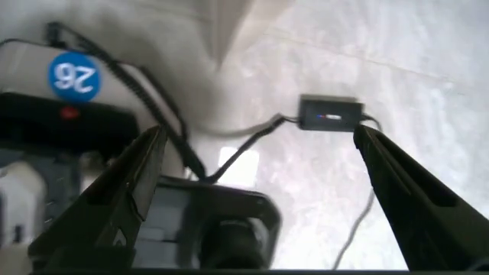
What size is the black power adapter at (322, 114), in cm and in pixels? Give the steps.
Real size ~ 21.5 cm
Edges: (298, 113), (362, 117)
Size in pixels = sqrt((362 - 298)**2 + (117 - 113)**2) = 64 px
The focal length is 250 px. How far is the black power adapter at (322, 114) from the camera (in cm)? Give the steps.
Distance = focal length * real size / size in pixels = 250 * 21.5 / 64 = 84.0 cm
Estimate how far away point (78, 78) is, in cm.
50.1
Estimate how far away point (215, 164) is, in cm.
84.7
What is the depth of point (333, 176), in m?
0.901
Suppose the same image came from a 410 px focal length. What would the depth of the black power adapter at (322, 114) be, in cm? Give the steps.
Distance = focal length * real size / size in pixels = 410 * 21.5 / 64 = 137.7 cm
